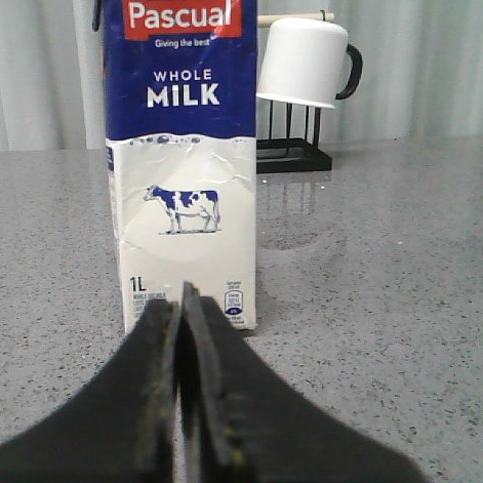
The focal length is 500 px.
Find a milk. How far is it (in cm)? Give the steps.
Position in the image: (179, 57)
Edge pixels: (109, 161), (254, 161)
Size in pixels = 254 - 109 = 145 px
Actual size ≈ 7.4 cm
Depth = focal length * actual size / size in pixels = 500 * 7.4 / 145 = 25.5 cm
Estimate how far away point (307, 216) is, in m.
0.47
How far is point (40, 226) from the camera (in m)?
0.47
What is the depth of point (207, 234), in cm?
26.5
